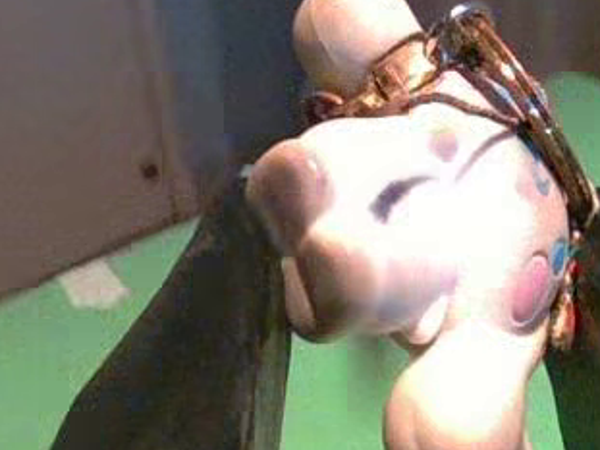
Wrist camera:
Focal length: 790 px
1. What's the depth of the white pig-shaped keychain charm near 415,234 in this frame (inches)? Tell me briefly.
It's roughly 3.1in from the lens.
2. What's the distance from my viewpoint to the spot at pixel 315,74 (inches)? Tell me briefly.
Approximately 3.7in.
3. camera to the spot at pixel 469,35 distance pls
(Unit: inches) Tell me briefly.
The camera is 3.4in from the spot at pixel 469,35.
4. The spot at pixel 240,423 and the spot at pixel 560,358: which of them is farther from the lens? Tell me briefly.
The spot at pixel 560,358 is the farther one.
